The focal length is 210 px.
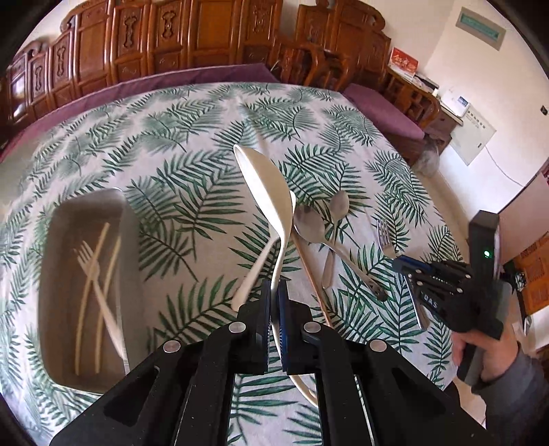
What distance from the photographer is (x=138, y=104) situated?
0.363 metres

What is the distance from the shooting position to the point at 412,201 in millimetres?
348

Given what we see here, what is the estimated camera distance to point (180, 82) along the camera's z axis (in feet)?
2.182

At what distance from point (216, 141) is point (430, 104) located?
49.55 inches

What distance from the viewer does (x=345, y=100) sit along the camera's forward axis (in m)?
0.546

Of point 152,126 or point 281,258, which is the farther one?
point 152,126

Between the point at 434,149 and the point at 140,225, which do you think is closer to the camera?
the point at 140,225

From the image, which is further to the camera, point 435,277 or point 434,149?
point 434,149

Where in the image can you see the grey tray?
(51, 260)

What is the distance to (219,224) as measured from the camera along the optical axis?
0.246 m

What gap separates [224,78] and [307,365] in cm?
100.5

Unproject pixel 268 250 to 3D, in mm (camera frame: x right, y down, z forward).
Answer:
(-6, 19, 239)

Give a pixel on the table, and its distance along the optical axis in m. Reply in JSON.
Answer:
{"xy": [192, 113], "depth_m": 0.360}

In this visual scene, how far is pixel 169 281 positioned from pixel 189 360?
16.1 cm

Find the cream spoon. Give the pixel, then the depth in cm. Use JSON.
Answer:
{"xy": [264, 192], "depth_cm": 13.6}

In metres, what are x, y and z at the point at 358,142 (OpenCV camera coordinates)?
(0.186, -0.201, 0.408)

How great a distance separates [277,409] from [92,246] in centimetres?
28.0

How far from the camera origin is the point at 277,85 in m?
0.500

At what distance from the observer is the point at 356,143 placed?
40.5 cm

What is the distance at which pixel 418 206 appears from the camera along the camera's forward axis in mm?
347
